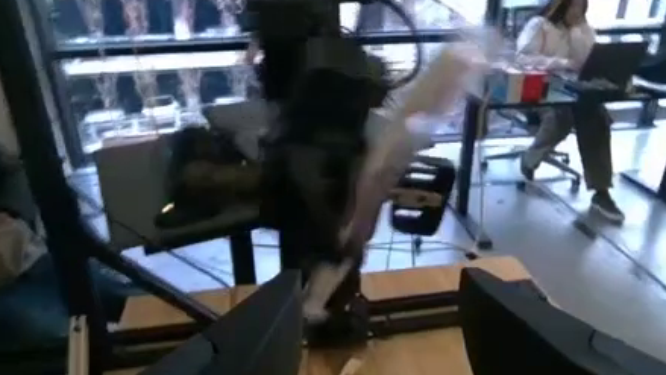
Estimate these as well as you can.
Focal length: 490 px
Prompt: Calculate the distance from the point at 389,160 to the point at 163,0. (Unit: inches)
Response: 137.9 in

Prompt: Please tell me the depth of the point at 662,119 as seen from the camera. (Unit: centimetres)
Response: 383.0 cm

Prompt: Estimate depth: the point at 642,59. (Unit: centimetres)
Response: 249.0 cm

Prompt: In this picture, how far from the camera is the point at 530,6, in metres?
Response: 3.359 m

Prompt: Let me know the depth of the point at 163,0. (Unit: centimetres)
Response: 335.7 cm

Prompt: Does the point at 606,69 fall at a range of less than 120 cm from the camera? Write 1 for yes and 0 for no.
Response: 0

